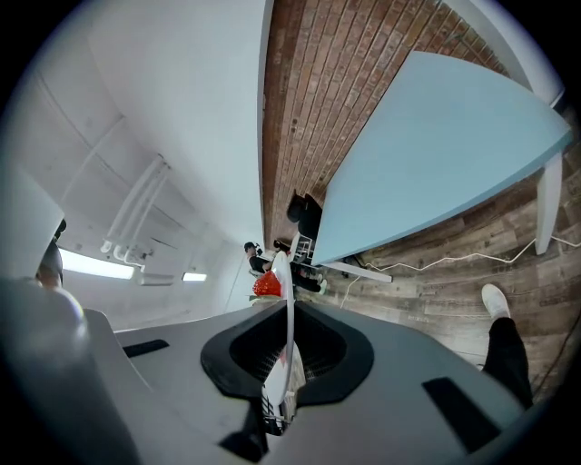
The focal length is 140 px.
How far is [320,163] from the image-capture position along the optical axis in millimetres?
1081

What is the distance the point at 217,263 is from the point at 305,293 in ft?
10.23

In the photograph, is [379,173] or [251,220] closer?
[379,173]

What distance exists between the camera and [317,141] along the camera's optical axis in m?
0.90

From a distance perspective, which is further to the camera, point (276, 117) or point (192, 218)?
point (192, 218)

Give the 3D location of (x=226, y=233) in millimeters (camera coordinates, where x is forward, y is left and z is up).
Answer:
(3974, 2005, 2)

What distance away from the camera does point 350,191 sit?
0.70m

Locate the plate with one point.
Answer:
[289,304]

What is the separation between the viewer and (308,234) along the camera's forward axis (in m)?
1.25

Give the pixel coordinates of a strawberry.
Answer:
(266,285)

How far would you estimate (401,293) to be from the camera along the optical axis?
865 millimetres

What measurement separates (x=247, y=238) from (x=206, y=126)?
3.11 metres

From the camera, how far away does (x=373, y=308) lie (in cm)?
109.3

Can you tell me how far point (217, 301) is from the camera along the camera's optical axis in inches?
158.37

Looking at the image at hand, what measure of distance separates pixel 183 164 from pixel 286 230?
6.684 ft

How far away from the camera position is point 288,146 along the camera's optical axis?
1014 mm

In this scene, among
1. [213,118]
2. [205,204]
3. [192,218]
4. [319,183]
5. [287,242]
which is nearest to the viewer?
[213,118]

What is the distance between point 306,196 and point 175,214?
2433mm

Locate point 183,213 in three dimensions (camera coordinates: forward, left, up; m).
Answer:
(2.333, 2.177, 0.405)
